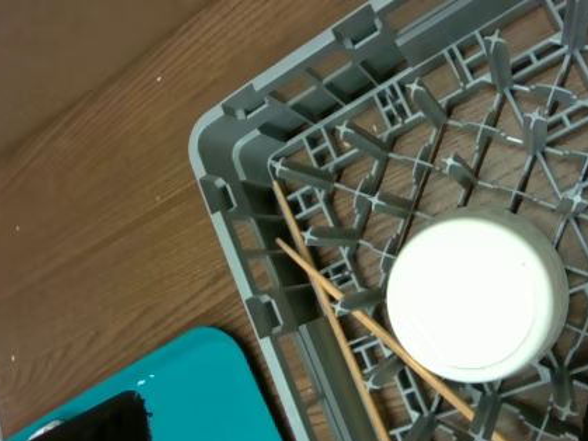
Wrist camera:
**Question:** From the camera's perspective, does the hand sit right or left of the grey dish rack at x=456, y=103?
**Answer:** left

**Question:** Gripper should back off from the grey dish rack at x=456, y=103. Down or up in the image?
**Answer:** down

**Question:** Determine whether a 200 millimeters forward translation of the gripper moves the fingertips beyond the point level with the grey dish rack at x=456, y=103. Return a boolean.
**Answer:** False

